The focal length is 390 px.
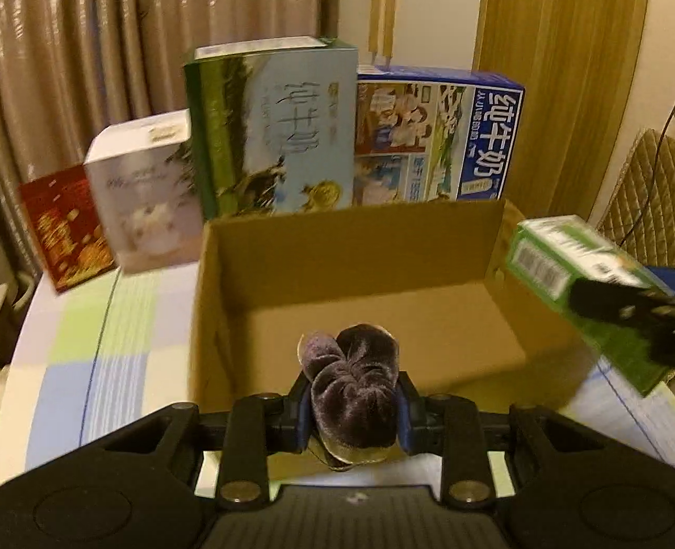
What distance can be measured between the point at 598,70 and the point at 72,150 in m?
1.60

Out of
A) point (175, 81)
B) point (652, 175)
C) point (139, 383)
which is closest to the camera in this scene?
point (139, 383)

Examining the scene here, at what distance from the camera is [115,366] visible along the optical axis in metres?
0.38

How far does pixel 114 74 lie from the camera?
99.1 centimetres

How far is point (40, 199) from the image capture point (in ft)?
1.24

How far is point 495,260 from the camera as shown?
1.491 ft

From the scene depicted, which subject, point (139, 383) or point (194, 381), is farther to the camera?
point (139, 383)

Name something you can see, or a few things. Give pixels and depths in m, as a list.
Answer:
- red box [65,225]: 0.417 m
- checked tablecloth [94,330]: 0.416 m
- dark purple velvet scrunchie [353,387]: 0.127 m
- open cardboard box [366,246]: 0.416 m
- white box [146,194]: 0.429 m
- green milk carton [272,131]: 0.434 m

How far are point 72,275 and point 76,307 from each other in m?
0.05

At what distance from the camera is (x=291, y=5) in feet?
3.56

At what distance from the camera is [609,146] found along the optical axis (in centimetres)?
78.0

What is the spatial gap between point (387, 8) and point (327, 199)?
603 mm

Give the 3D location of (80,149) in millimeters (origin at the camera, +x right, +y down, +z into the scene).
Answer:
(-916, -447, 1116)

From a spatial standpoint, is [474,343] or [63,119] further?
[63,119]

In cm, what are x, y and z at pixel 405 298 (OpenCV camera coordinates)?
(8.2, 2.9, 46.9)

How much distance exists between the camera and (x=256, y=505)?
5.7 cm

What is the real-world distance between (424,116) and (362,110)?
93 millimetres

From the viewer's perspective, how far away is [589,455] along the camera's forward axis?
0.196 feet
